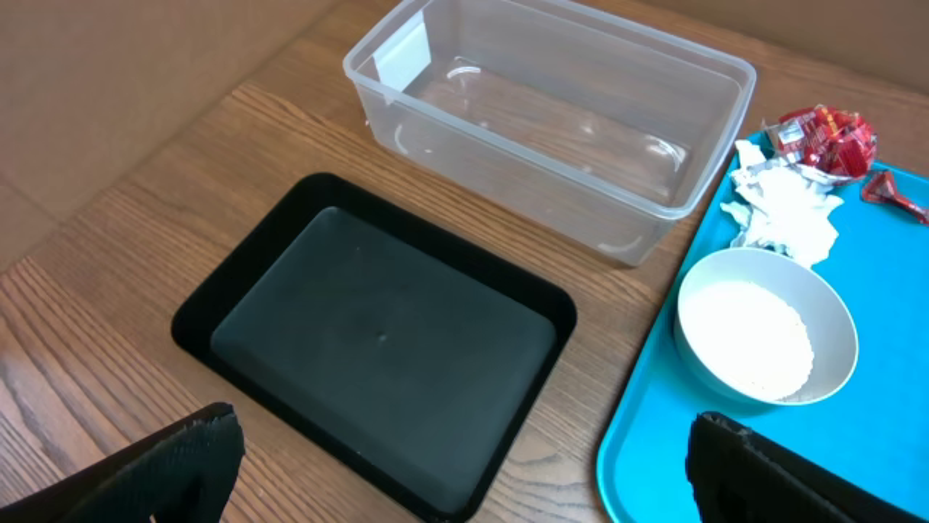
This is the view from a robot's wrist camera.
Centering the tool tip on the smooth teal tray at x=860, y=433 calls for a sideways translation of 11.2 inches right.
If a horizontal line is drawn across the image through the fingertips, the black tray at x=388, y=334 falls above it.
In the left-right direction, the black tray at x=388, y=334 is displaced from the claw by 2.5 inches left.
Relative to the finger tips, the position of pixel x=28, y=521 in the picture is lower.
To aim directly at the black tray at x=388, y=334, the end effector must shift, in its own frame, down.
